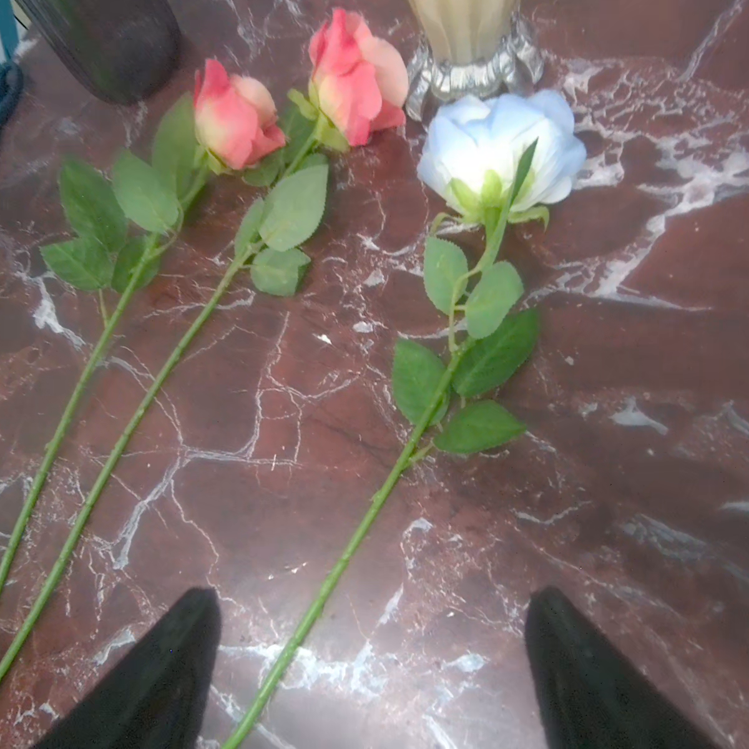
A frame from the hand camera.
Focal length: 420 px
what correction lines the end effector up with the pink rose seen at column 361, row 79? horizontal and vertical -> Approximately 0.7 cm left and 12.1 cm up.
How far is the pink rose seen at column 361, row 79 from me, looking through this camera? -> Roughly 26.4 cm.
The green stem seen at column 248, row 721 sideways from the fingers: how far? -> From here, 6.6 cm left.
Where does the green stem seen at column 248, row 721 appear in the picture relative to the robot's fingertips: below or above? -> In the picture, the green stem seen at column 248, row 721 is below the robot's fingertips.
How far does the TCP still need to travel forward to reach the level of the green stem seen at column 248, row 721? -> Approximately 6.1 cm.
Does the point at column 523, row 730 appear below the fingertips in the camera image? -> Yes.
